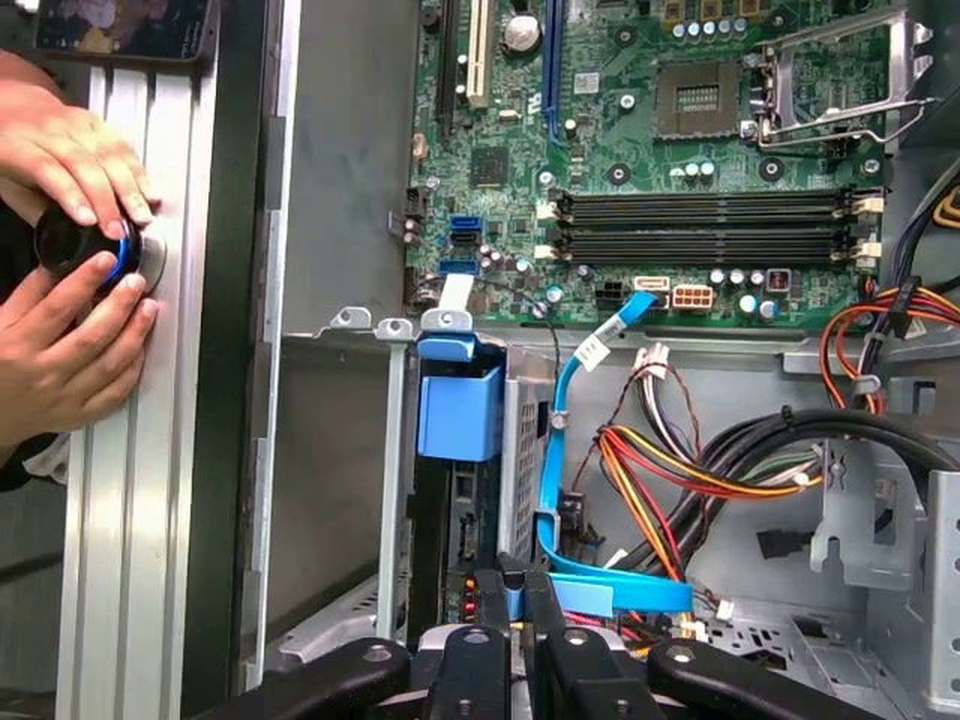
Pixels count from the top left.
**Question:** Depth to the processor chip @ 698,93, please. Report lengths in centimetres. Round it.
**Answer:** 30 cm

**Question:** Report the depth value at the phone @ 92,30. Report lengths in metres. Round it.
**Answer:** 0.42 m

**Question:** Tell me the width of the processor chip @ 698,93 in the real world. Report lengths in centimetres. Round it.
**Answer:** 4 cm

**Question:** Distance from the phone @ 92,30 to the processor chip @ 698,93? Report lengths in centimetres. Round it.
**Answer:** 42 cm

